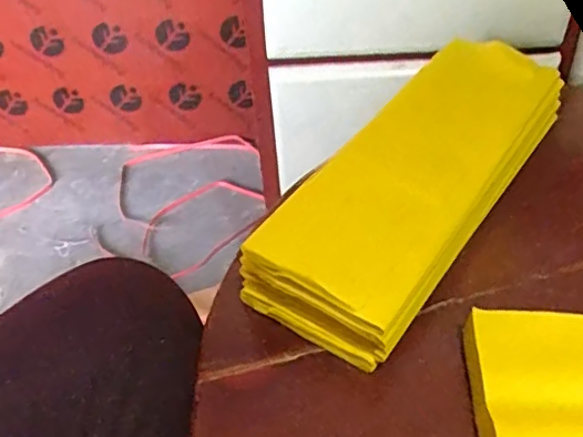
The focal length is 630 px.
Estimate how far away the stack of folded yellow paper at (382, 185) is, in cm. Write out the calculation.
Edge pixels: (503, 42), (296, 334)
Actual span ≈ 30.3 cm
Span in the image = √((503 − 296)² + (334 − 42)²) = 358 px
Distance = focal length × actual span ÷ span in the image = 630 × 30.3 ÷ 358 = 53.3 cm
